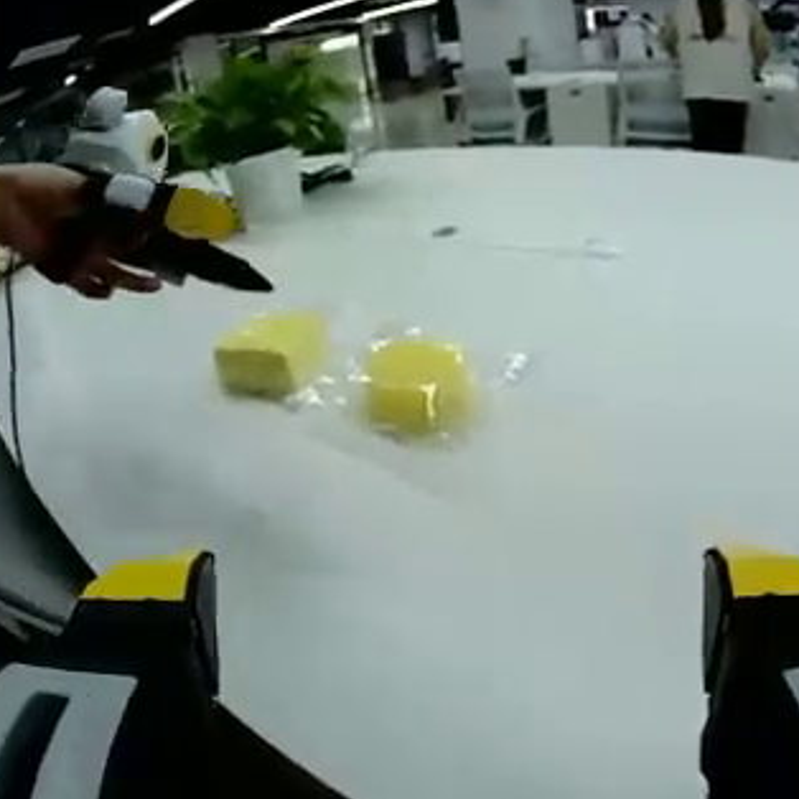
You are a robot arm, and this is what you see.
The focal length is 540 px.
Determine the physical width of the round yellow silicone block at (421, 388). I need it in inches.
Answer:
Around 3.0 inches across.
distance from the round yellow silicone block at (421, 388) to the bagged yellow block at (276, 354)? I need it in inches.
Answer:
roughly 5.7 inches
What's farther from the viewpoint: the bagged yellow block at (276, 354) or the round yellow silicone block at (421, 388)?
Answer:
The bagged yellow block is further away.
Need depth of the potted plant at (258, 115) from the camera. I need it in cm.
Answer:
Roughly 86.9 centimetres from the viewpoint.
